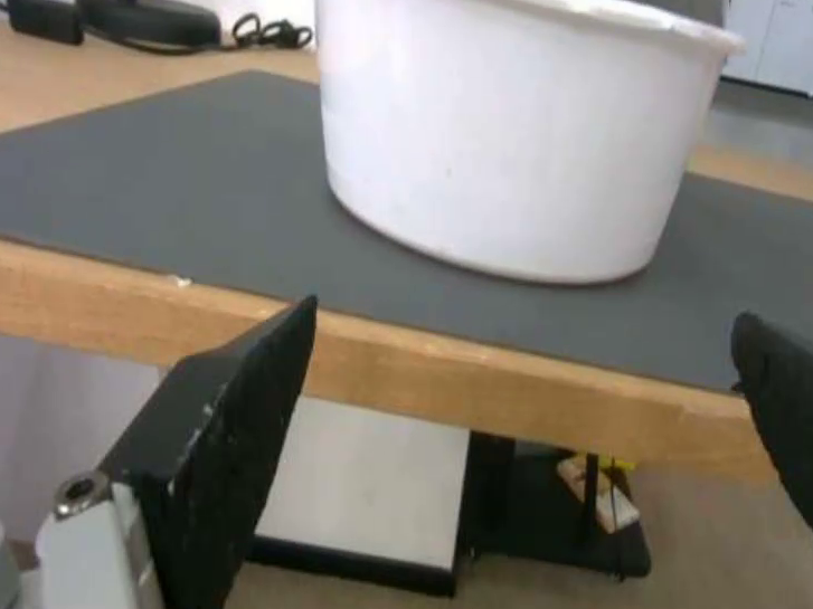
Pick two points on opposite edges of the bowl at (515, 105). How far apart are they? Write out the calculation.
Real size ~ 18.2 cm
Edge pixels: (314, 19), (681, 176)
Apparent size = sqrt((681 - 314)**2 + (176 - 19)**2) = 399 px
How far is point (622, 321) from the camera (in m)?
0.247
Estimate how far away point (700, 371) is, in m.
0.224
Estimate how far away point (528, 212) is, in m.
0.240
